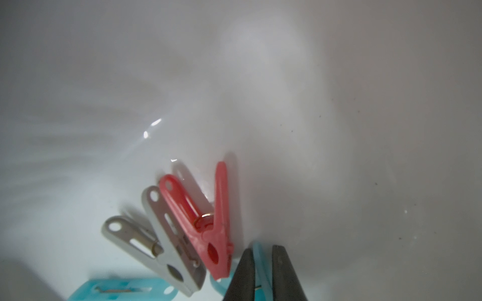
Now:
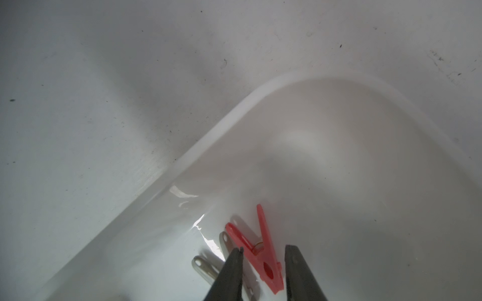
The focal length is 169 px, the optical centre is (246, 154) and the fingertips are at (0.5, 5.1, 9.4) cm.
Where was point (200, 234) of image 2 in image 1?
[124, 185]
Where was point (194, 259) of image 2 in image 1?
[108, 222]
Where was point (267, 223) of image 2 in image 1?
[228, 191]
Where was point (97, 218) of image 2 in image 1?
out of view
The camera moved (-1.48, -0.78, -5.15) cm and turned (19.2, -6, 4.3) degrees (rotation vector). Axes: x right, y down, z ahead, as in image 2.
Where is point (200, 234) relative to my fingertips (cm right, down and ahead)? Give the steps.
Match in image 1: (124, 185)
Lens distortion: small
Corrected for the turn = (124, 185) rotated by (-19.2, 6, -4.3) degrees = (140, 255)
Shift in x = 140 - 200 = -60 px
Pixels from centre = 140 - 246 = -106 px
Depth = (focal length × move right - pixels from centre × move ahead) / shift = (169 × (-1.48) - (-106) × (-5.15)) / (-60) = (-250.12 - 545.9) / (-60) = -796.02 / (-60) = 13.3 cm
Right of the camera ≈ -3.6 cm
Down from the camera ≈ 5.9 cm
Offset = (right, down, depth) - fingertips = (-3.6, 5.9, 13.3) - (0.5, 5.1, 9.4) = (-4.1, 0.8, 3.9) cm
Is that point where the fingertips would close? no
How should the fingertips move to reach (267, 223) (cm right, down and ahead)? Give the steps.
Match in image 1: (228, 191)
Lens distortion: small, but non-square pixels can throw off triangulation
Depth ≈ 13.4 cm
Right of the camera ≈ 1.6 cm
Down from the camera ≈ 5.1 cm
Offset = (right, down, depth) - fingertips = (1.6, 5.1, 13.4) - (0.5, 5.1, 9.4) = (1.1, 0.0, 4.0) cm
Is that point where the fingertips would close? no
